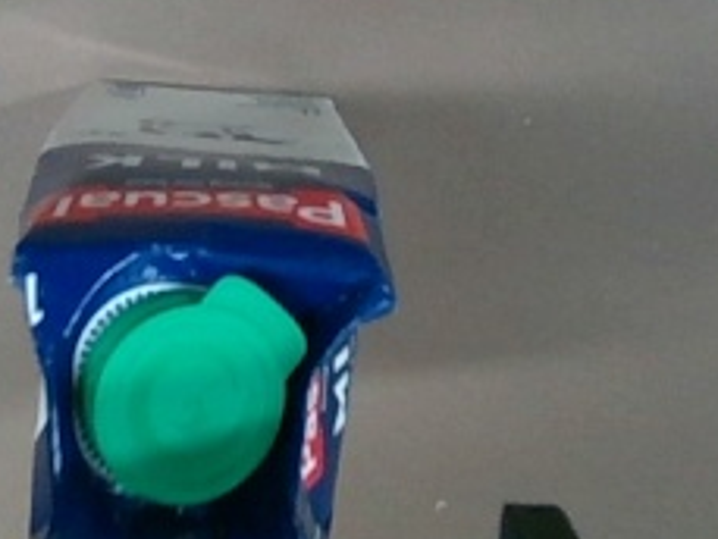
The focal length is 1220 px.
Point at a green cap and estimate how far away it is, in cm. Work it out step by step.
Pixel: (183, 377)
Edges: (107, 472), (275, 304)
Size in pixels = sqrt((275 - 107)**2 + (472 - 304)**2) = 238 px
Real size ~ 3.5 cm
Distance = focal length * real size / size in pixels = 1220 * 3.5 / 238 = 17.9 cm
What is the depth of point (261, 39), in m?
0.371
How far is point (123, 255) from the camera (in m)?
0.185
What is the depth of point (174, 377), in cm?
18.0
